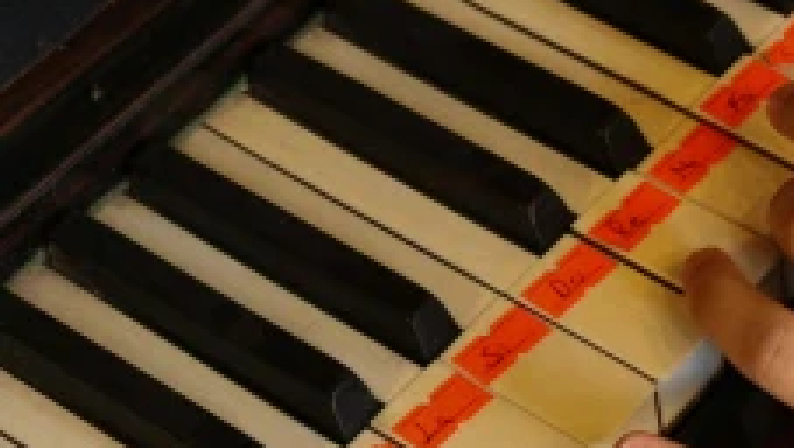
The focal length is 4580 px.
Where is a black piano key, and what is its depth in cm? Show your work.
Location: (215, 330)
Edges: (57, 232), (365, 421)
Apparent size = √((365 − 57)² + (421 − 232)²) = 361 px
Actual size ≈ 8.9 cm
Distance from the camera = focal length × actual size / apparent size = 4580 × 8.9 / 361 = 112.9 cm
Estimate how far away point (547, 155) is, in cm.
117.4
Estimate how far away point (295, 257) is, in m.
1.142
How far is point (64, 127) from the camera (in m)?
1.155
